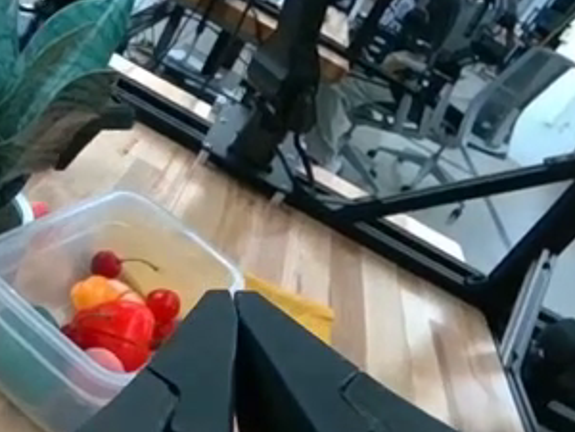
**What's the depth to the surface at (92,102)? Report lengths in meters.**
Around 0.281 meters

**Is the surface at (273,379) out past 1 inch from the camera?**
Yes

